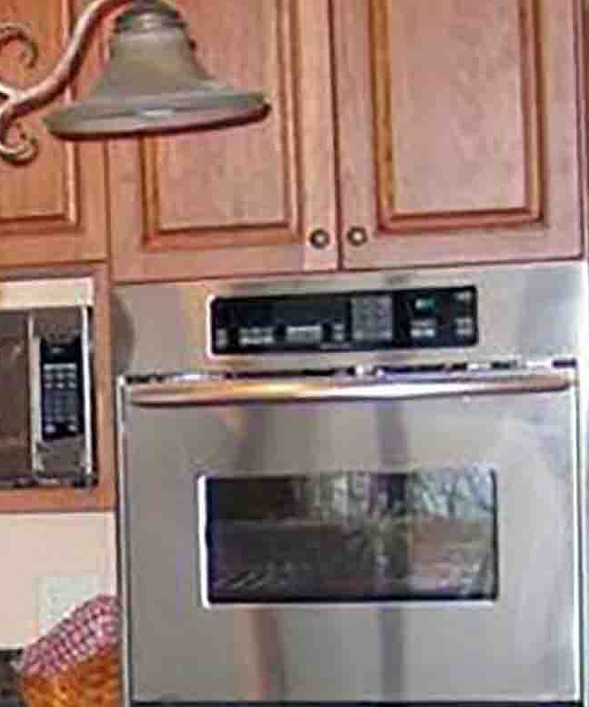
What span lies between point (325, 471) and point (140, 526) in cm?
33

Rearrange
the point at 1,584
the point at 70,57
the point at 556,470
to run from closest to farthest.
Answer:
the point at 70,57, the point at 556,470, the point at 1,584

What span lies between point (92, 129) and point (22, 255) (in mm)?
1104

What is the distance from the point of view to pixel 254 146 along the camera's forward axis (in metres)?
3.03

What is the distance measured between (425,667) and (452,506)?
0.87ft

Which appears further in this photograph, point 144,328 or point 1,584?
point 1,584

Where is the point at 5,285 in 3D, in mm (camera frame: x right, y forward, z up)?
(-512, 3173, 120)

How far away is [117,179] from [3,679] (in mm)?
1052

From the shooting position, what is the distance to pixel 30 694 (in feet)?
10.8

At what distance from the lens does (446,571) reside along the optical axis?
290cm

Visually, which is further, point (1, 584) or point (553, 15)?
point (1, 584)

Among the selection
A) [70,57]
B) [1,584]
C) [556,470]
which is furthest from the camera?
[1,584]

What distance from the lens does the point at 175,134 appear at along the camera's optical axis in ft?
10.1

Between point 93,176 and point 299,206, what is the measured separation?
1.25 feet

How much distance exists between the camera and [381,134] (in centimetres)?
298

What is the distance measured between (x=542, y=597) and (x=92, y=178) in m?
1.06

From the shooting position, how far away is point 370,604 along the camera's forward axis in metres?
2.92

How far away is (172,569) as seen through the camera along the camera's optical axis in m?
2.98

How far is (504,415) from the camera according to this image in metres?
2.87

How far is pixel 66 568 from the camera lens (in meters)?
3.54

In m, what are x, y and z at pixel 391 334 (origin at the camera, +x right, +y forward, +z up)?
(0.16, 2.94, 0.03)

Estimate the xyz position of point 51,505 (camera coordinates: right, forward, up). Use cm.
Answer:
(-43, 315, -27)
